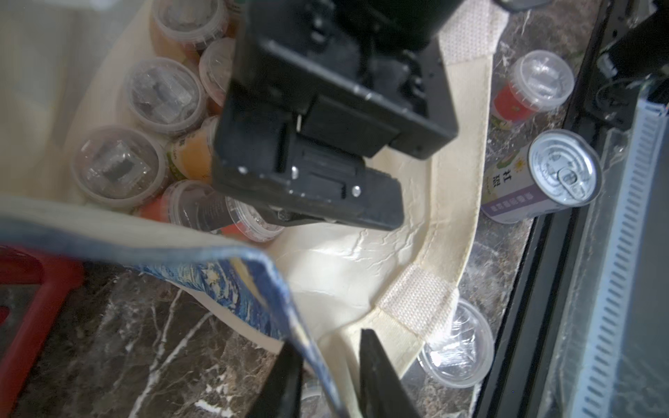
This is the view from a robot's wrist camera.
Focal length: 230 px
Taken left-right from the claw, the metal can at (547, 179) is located twenty-one centimetres to the right.
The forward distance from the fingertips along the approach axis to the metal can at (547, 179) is fifteen centimetres.
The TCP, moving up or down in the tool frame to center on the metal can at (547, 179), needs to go one centimetre up.
